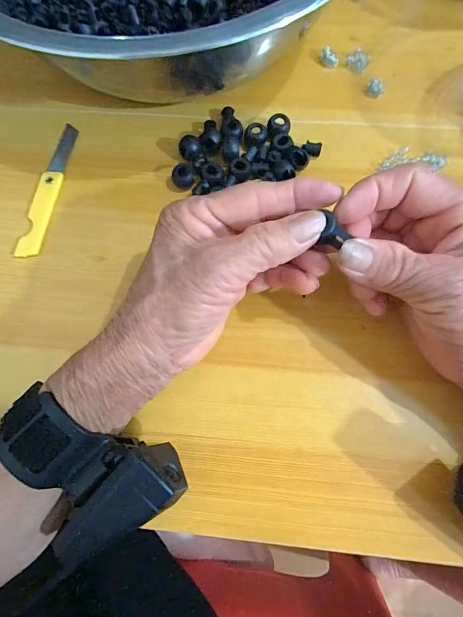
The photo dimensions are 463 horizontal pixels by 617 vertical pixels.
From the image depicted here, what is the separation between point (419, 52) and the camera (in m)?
0.279

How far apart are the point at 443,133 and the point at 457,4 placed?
14.6cm

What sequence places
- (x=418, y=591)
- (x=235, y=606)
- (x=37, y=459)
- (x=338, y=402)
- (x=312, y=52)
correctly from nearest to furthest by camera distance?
(x=37, y=459) → (x=338, y=402) → (x=312, y=52) → (x=235, y=606) → (x=418, y=591)

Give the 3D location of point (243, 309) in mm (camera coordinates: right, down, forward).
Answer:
(9, 1, 230)

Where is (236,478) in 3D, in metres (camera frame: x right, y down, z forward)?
(0.003, 0.104, 0.205)

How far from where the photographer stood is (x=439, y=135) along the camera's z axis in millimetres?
259

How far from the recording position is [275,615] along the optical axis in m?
0.377

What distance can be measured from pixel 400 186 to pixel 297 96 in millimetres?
157

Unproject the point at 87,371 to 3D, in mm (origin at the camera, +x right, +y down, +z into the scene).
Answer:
(-70, 31, 161)

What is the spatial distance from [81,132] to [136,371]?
220 mm

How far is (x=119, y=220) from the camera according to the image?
253mm

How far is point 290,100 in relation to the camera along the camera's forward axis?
0.272 metres

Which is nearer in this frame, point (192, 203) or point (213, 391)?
point (192, 203)

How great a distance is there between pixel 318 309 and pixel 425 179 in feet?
0.321

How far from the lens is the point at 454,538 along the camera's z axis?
0.194m

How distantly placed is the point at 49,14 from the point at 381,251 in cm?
30.7

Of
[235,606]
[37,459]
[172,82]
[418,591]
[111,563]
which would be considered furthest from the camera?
[418,591]

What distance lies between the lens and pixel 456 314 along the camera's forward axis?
0.150 m

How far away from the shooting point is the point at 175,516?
0.196 m

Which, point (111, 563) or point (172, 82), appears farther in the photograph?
point (111, 563)

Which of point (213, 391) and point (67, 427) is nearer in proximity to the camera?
point (67, 427)

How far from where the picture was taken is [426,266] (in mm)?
156

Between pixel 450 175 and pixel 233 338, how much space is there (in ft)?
0.672
